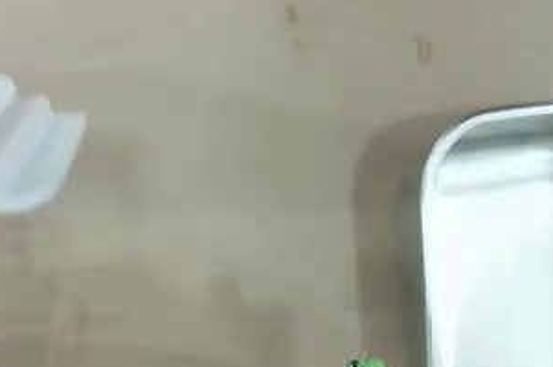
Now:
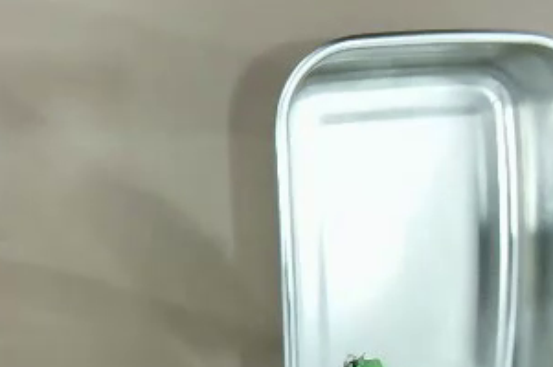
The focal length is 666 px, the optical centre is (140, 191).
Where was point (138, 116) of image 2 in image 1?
[261, 195]
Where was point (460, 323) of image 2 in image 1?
out of view
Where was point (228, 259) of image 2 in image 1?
[352, 335]
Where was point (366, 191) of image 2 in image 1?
[481, 260]
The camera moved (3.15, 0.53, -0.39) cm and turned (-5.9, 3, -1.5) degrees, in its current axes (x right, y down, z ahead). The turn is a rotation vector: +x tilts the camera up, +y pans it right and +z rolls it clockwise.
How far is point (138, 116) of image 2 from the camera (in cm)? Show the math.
Match in image 1: (261, 195)
Lens distortion: small
Without the rotation = (261, 195) rotated by (5.9, -3, 1.5) degrees = (226, 129)
Shift in x = 226 - 138 = 88 px
Pixels from centre = 226 - 140 = 86 px
Depth = (focal length * move right - pixels from centre * move ahead) / shift = (666 * 3.15 - 86 * (-0.39)) / 88 = (2097.9 - (-33.54)) / 88 = 2131.44 / 88 = 24.2 cm
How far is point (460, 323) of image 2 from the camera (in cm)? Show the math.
Match in image 1: out of view, so can't triangulate
Estimated depth ≈ 24.7 cm
